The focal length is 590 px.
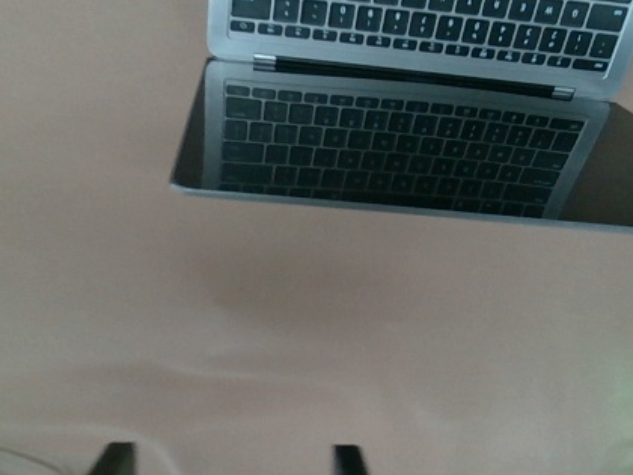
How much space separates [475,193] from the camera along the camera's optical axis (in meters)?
0.270

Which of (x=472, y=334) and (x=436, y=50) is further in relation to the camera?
(x=472, y=334)

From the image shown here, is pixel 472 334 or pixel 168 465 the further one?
pixel 168 465

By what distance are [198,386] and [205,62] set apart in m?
0.300

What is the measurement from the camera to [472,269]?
0.515 metres

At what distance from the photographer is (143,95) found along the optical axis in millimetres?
418

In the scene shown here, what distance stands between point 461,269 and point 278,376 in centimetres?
19.4

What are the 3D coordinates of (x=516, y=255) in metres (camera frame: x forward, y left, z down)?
(0.513, -0.170, 0.016)

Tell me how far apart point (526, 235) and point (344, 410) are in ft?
0.782

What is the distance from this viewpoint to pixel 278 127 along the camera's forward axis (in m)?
0.310

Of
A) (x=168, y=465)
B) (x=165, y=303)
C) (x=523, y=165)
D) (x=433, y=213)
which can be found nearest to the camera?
(x=433, y=213)

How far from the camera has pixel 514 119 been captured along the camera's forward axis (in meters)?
0.383

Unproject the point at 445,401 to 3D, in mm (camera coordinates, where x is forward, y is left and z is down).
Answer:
(583, -126, 163)

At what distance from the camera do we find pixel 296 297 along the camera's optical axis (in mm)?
509

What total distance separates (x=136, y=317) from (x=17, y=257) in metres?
0.111

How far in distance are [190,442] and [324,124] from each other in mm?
393

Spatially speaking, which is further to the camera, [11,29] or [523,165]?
[11,29]

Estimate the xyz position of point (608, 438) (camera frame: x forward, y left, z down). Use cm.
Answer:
(63.2, -30.6, 21.2)

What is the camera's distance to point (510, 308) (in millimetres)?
539

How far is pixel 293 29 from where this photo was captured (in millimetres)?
404

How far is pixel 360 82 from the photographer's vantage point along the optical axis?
41.4cm

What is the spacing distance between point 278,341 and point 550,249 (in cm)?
25.0

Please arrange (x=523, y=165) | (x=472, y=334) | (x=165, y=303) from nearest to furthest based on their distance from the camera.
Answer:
(x=523, y=165), (x=165, y=303), (x=472, y=334)
